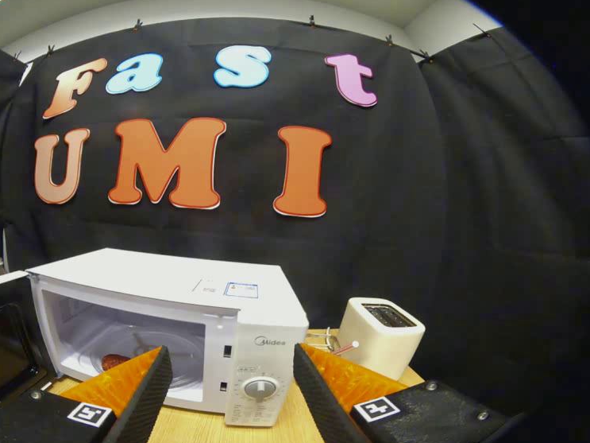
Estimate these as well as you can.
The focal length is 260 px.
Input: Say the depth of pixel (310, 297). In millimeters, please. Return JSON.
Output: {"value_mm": 708}
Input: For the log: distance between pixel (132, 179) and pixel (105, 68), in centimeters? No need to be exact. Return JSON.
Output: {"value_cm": 55}
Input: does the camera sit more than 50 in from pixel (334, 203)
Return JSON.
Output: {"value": false}
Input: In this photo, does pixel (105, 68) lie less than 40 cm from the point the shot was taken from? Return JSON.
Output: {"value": false}
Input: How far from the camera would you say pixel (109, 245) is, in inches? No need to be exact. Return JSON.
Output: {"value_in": 23}
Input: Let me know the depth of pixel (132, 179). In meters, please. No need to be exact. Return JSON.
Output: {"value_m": 0.60}
